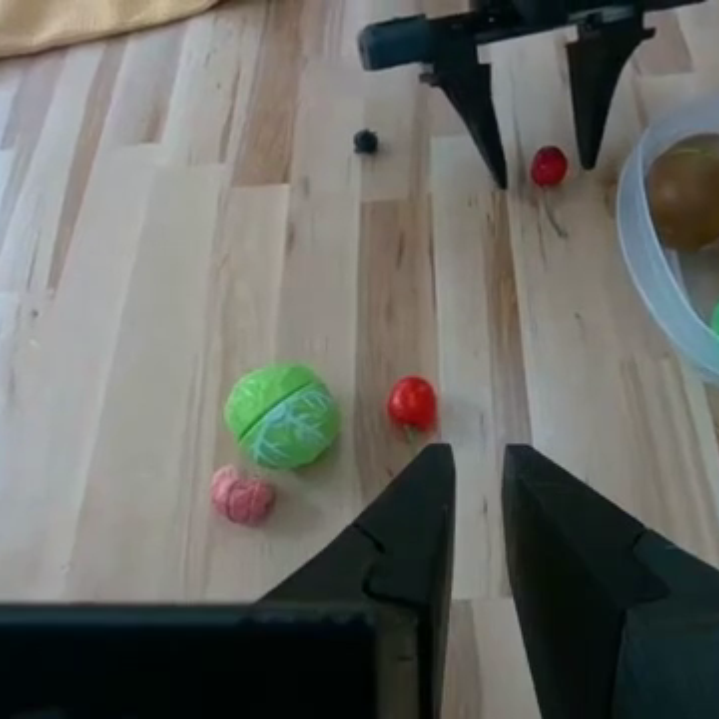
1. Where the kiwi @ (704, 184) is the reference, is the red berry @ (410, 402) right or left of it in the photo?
left
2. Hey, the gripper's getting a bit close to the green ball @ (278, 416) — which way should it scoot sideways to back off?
right
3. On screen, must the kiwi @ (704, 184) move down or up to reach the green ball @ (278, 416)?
down
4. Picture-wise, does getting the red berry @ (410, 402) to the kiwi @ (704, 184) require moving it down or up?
up
